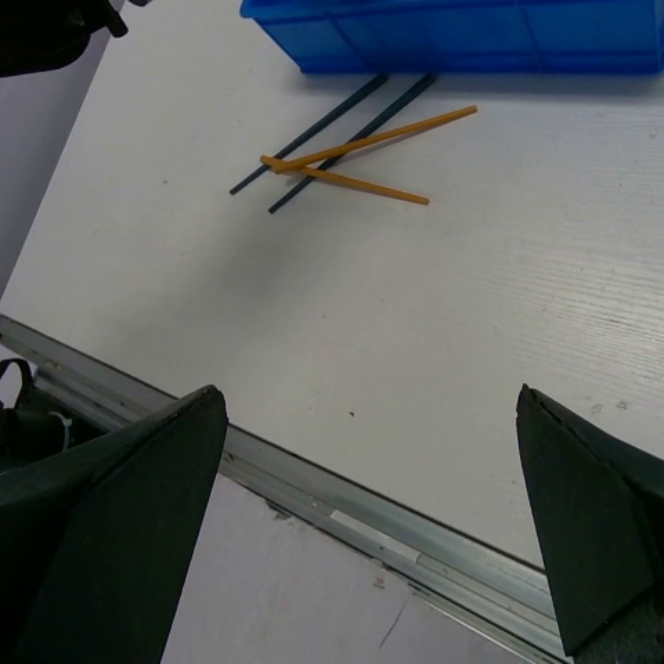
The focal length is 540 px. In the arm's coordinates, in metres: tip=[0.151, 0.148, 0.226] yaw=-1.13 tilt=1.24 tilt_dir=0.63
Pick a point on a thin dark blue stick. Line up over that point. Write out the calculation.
Thin dark blue stick: pixel (412, 93)
Going straight down, the gripper lands at: (554, 463)
Offset right in the image ≈ -0.089 m
Offset up in the image ≈ 0.308 m
Image right, in the arm's axes = (cos(yaw), sin(yaw)) = (cos(-1.13), sin(-1.13)) = (0.427, -0.904)
Image up, in the arm's axes = (-sin(yaw), cos(yaw)) = (0.904, 0.427)
Move = offset right × image right + offset up × image up = -0.089 × (0.427, -0.904) + 0.308 × (0.904, 0.427) = (0.240, 0.212) m
Target = tip + move = (0.151, 0.148) + (0.240, 0.212) = (0.391, 0.360) m
Length of the move = √(0.240² + 0.212²) = 0.320 m
Lined up before moving (within 0.02 m)? 0.320 ≥ 0.02, so no
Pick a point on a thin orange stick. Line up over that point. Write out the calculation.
Thin orange stick: pixel (296, 165)
Going straight down, the gripper lands at: (554, 463)
Offset right in the image ≈ -0.204 m
Offset up in the image ≈ 0.270 m
Image right, in the arm's axes = (cos(yaw), sin(yaw)) = (cos(-1.13), sin(-1.13)) = (0.427, -0.904)
Image up, in the arm's axes = (-sin(yaw), cos(yaw)) = (0.904, 0.427)
Move = offset right × image right + offset up × image up = -0.204 × (0.427, -0.904) + 0.270 × (0.904, 0.427) = (0.157, 0.300) m
Target = tip + move = (0.151, 0.148) + (0.157, 0.300) = (0.308, 0.448) m
Length of the move = √(0.157² + 0.300²) = 0.339 m
Lined up before moving (within 0.02 m)? 0.339 ≥ 0.02, so no
